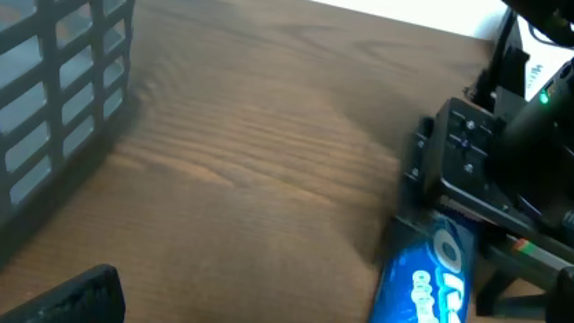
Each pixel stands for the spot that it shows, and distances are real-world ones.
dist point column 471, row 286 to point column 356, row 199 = 9.9 cm
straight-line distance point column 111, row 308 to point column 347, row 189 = 24.0 cm
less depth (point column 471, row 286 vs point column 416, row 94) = Point column 471, row 286
